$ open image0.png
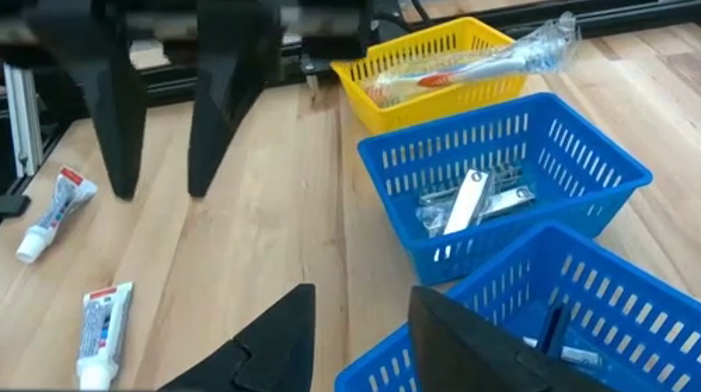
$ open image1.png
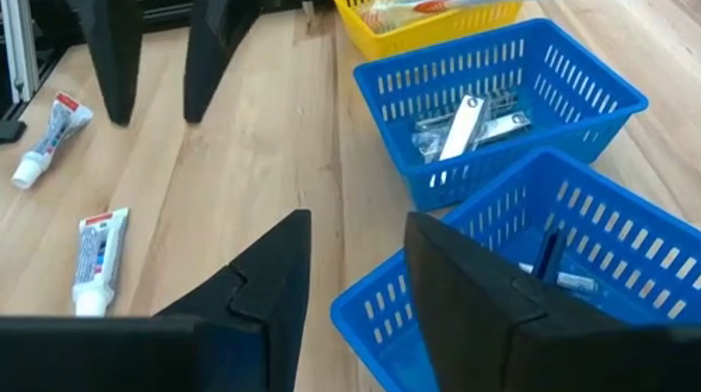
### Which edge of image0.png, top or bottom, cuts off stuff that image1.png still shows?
bottom

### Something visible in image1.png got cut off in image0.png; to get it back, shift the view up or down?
down

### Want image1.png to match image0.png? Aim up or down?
up

